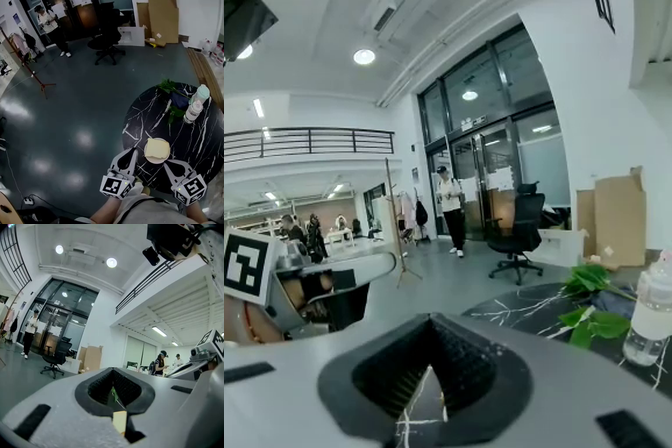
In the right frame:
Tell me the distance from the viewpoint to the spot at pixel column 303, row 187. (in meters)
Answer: 3.954 m, roughly.
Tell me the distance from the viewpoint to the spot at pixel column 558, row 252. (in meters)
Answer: 2.375 m, roughly.
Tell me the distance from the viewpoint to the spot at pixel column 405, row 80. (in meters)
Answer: 3.836 m, roughly.
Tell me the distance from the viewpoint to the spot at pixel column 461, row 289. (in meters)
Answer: 2.073 m, roughly.
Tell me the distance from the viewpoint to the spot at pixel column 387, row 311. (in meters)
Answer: 1.701 m, roughly.
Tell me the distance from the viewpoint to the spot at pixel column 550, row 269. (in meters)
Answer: 2.293 m, roughly.
